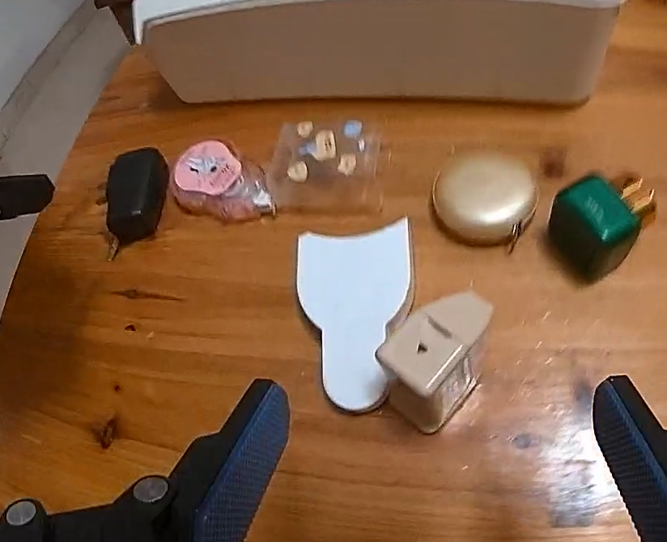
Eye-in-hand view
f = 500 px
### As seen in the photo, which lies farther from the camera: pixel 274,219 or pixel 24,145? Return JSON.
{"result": "pixel 24,145"}

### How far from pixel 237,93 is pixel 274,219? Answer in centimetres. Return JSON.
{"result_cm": 10.4}

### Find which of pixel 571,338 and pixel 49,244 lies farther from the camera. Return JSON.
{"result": "pixel 49,244"}

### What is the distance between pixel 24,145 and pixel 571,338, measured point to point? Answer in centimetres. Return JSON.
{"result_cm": 197.8}

